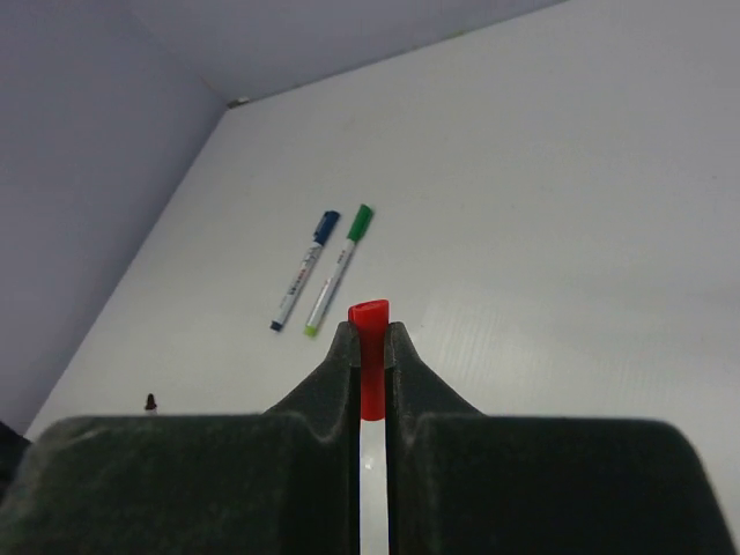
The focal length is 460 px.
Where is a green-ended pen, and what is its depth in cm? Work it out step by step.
Pixel: (363, 216)
Edge pixels: (308, 334), (368, 207)
Size in the image = √((368 - 308)² + (334 - 207)²) = 140 px
Physical size ≈ 13.9 cm
Distance = focal length · physical size / size in the image = 460 · 13.9 / 140 = 45.7 cm
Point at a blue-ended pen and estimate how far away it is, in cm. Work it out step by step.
Pixel: (325, 228)
Edge pixels: (273, 329), (333, 211)
Size in the image = √((333 - 273)² + (329 - 211)²) = 132 px
Physical size ≈ 13.9 cm
Distance = focal length · physical size / size in the image = 460 · 13.9 / 132 = 48.4 cm
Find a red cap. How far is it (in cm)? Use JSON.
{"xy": [368, 317], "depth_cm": 14.0}
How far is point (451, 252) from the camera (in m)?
0.379
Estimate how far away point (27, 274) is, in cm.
65.9
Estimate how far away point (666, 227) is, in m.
0.291
